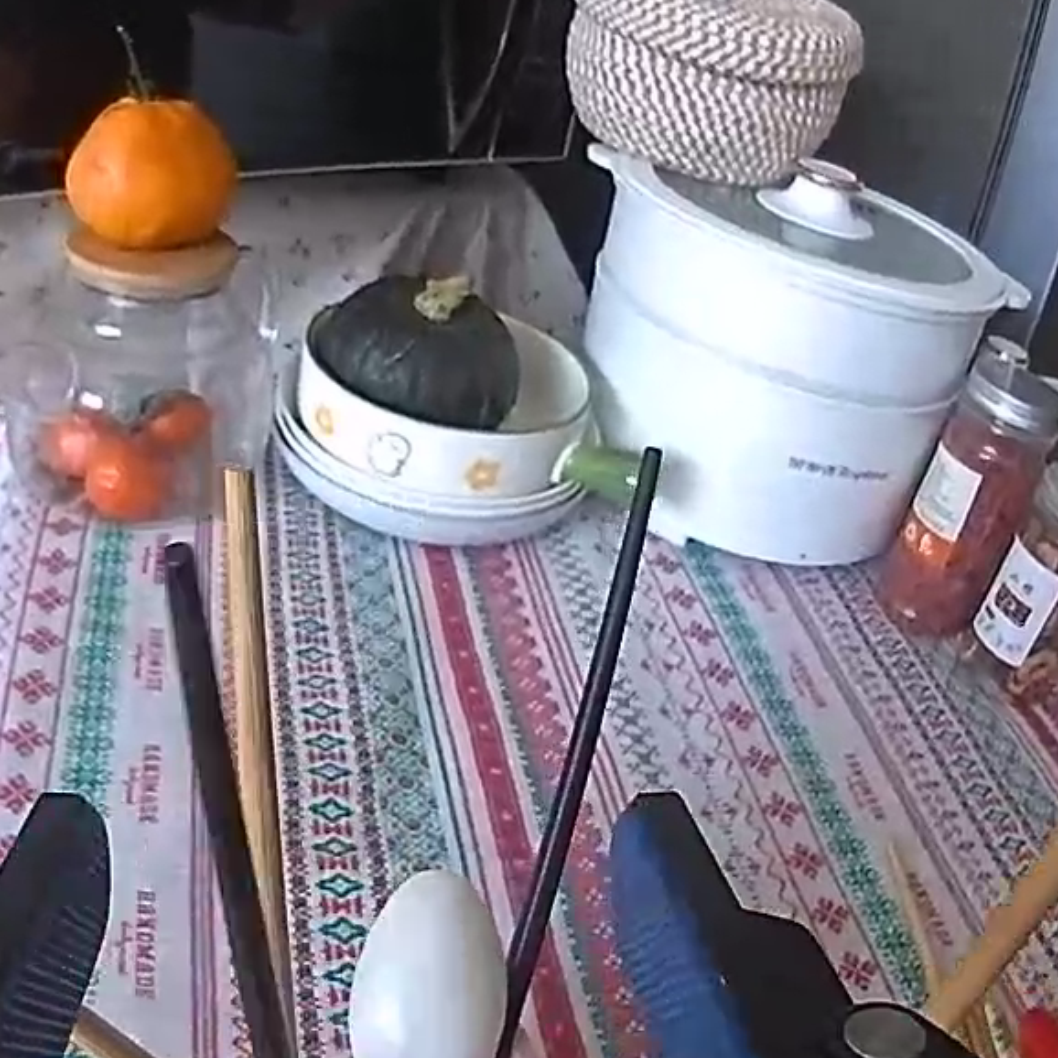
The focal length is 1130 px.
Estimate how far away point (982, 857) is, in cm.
43.6
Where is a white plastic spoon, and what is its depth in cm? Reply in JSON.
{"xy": [429, 1000], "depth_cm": 21.7}
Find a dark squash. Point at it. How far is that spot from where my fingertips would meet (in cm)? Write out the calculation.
Where the fingertips would meet: pixel (363, 824), depth ≈ 13.1 cm
Dark squash: pixel (420, 350), depth ≈ 53.8 cm
Forward = object depth - fingertip depth = 53.8 - 13.1 = 40.7 cm
Right of the fingertips ≈ 2.6 cm
Down from the fingertips ≈ -12.2 cm
Total distance = √(forward² + right² + down²) = √(40.7² + 2.6² + (-12.2)²) = 42.6 cm
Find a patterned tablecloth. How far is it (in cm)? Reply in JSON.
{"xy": [767, 689], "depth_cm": 51.7}
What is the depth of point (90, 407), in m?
0.53
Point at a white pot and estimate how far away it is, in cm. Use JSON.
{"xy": [786, 359], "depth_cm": 52.3}
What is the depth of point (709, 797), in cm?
45.2
